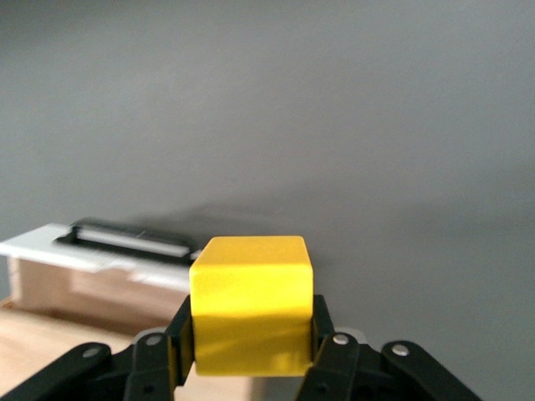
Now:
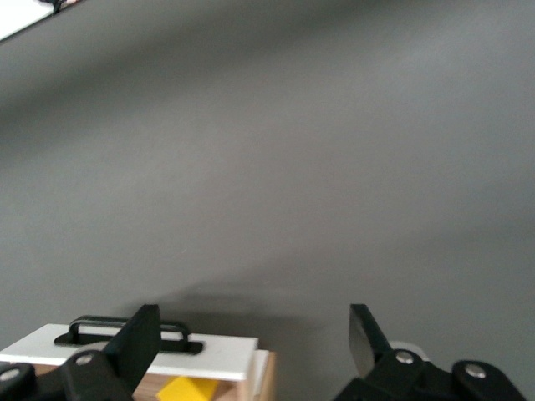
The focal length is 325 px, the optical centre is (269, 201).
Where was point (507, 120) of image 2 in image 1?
out of view
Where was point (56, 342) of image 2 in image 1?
[55, 242]
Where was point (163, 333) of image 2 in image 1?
[166, 246]
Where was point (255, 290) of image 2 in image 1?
[265, 218]
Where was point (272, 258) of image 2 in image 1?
[287, 186]
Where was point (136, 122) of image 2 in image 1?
[151, 13]
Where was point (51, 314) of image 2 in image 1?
[54, 218]
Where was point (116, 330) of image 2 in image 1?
[117, 237]
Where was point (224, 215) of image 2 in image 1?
[240, 134]
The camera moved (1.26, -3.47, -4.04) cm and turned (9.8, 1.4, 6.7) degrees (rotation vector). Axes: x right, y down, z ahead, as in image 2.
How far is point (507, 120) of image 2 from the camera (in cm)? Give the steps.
Same point in image 1: out of view, so can't triangulate
Depth by eye ≈ 47.6 cm
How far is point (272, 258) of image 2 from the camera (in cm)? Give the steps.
Same point in image 1: (287, 186)
Lens distortion: small
Corrected for the turn = (287, 186) rotated by (-9.8, -1.4, -6.7) degrees = (281, 240)
Parallax in y = 240 − 258 = -18 px
Pixels from centre = 240 − 201 = 39 px
Depth = (focal length × move down − pixels from centre × move ahead) / parallax = (325 × (-3.47) − 39 × (-4.04)) / (-18) = (-1127.75 − (-157.56)) / (-18) = -970.19 / (-18) = 53.9 cm
